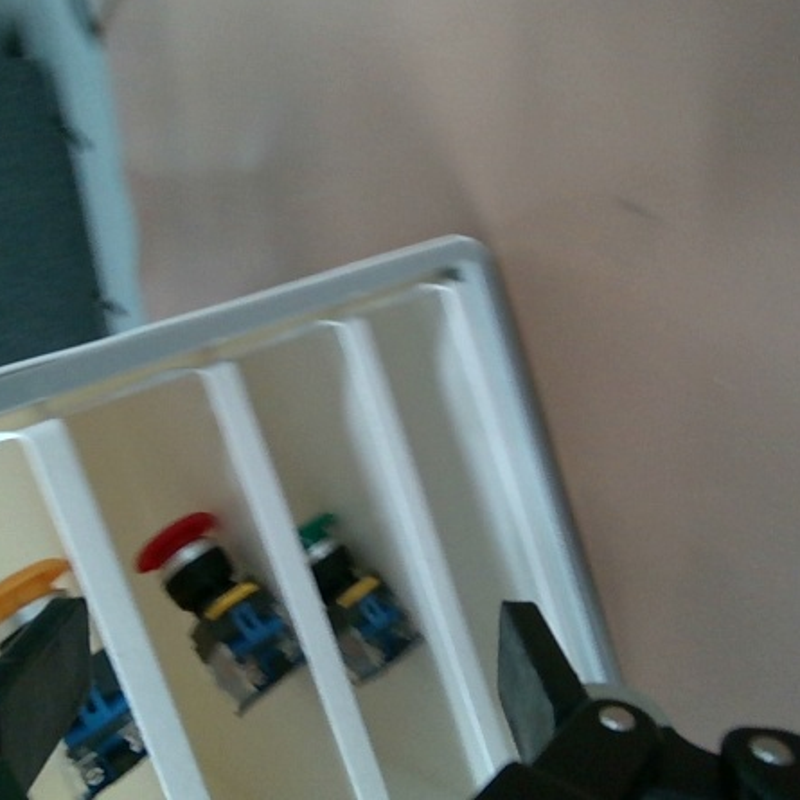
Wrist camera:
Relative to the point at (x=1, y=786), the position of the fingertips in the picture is higher.
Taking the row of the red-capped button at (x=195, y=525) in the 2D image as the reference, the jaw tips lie below it.
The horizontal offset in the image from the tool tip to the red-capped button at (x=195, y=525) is 2.0 inches left.
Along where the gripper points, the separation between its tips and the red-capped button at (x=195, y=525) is 5.2 inches.
